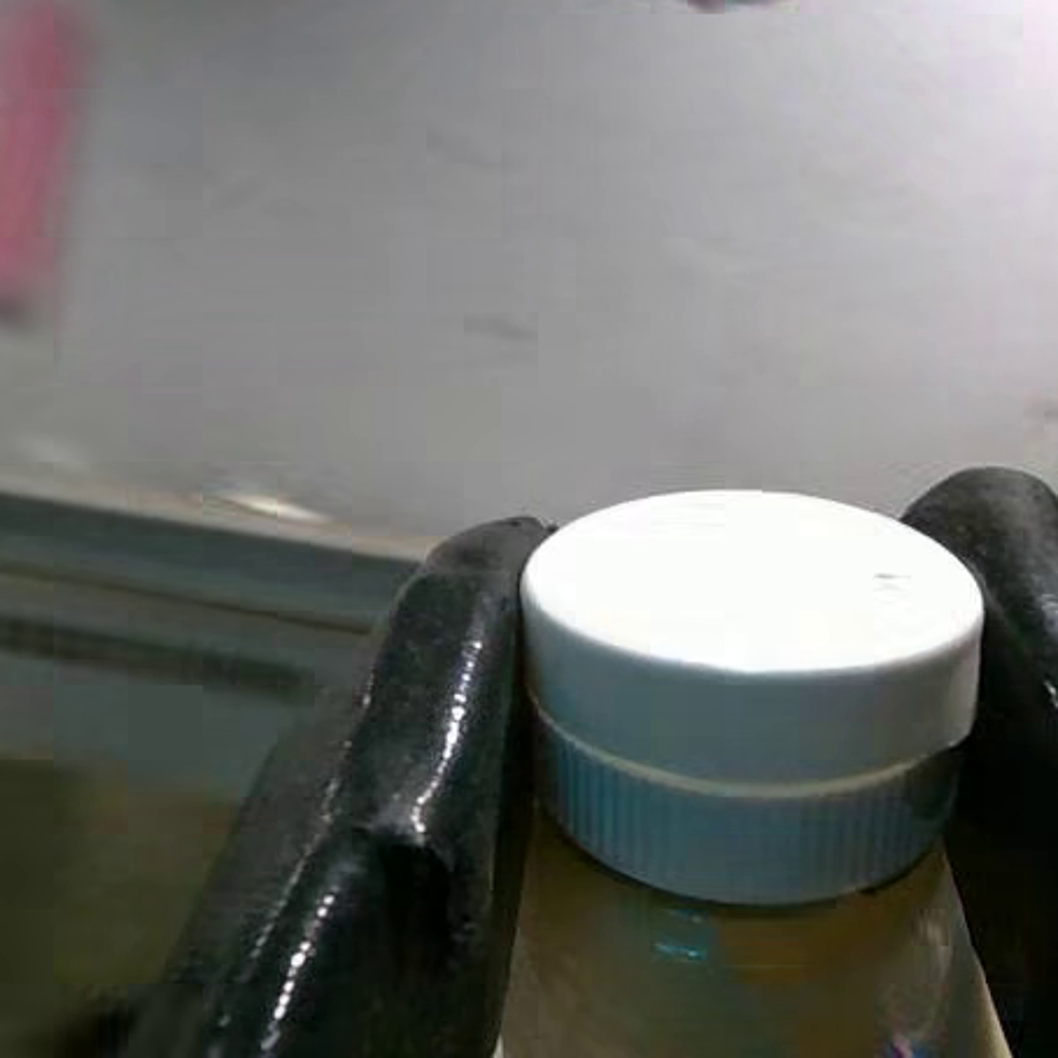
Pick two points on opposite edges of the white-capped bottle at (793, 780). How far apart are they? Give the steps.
Physical size ≈ 3.1 cm
Endpoints: (540, 770), (955, 787)
Size in the image = √((955 - 540)² + (787 - 770)²) = 415 px
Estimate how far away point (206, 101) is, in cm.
85.9
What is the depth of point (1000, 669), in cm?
6.8
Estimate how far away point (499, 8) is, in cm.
84.7
